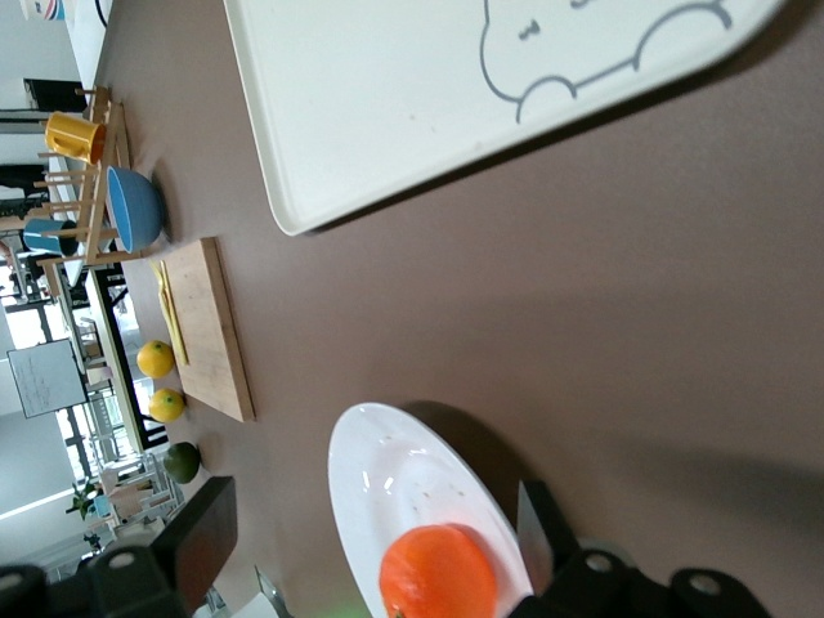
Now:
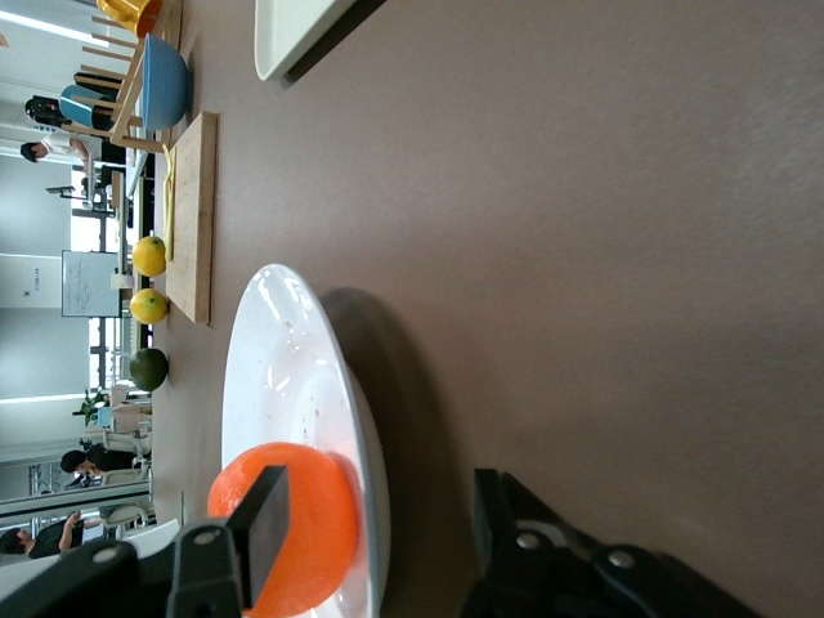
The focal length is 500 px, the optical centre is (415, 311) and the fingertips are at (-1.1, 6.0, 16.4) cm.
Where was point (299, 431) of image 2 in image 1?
[409, 509]
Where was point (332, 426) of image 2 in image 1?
[447, 503]
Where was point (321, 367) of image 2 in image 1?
[422, 462]
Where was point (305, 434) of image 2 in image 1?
[417, 511]
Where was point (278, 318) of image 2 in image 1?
[373, 438]
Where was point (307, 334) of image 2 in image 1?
[401, 442]
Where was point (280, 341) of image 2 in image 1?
[376, 452]
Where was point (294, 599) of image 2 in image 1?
out of view
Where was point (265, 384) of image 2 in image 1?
[367, 484]
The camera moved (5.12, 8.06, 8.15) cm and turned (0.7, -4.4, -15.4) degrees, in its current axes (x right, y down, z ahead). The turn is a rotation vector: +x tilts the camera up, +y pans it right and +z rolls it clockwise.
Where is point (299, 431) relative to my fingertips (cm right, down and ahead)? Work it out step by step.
Same point in image 1: (409, 509)
Lens distortion: small
Corrected for the turn = (409, 509) rotated by (-0.7, 4.4, 15.4) degrees = (394, 512)
Parallax in x = 394 − 299 = 95 px
Pixels from centre = 394 − 415 = -21 px
Depth = (focal length × move right − pixels from centre × move ahead) / parallax = (500 × 5.12 − (-21) × 8.15) / 95 = (2560 − (-171.15)) / 95 = 2731.15 / 95 = 28.7 cm
Right of the camera = (x − centre x) × depth / focal length = (299 − 415) × 28.7 / 500 = -6.7 cm
Down from the camera = (y − centre y) × depth / focal length = (431 − 311) × 28.7 / 500 = 6.9 cm
From the fingertips = (right, down, depth) − fingertips = (-6.7, 6.9, 28.7) − (-1.1, 6.0, 16.4) = (-5.6, 0.9, 12.3) cm
Is that point where the fingertips would close? no
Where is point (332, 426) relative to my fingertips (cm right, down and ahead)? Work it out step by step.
Same point in image 1: (447, 503)
Lens distortion: small
Corrected for the turn = (447, 503) rotated by (-0.7, 4.4, 15.4) degrees = (432, 518)
Parallax in x = 432 − 332 = 100 px
Pixels from centre = 432 − 415 = 17 px
Depth = (focal length × move right − pixels from centre × move ahead) / parallax = (500 × 5.12 − 17 × 8.15) / 100 = (2560 − 138.55) / 100 = 2421.45 / 100 = 24.2 cm
Right of the camera = (x − centre x) × depth / focal length = (332 − 415) × 24.2 / 500 = -4.0 cm
Down from the camera = (y − centre y) × depth / focal length = (426 − 311) × 24.2 / 500 = 5.6 cm
From the fingertips = (right, down, depth) − fingertips = (-4.0, 5.6, 24.2) − (-1.1, 6.0, 16.4) = (-2.9, -0.4, 7.8) cm
Is that point where the fingertips would close? no
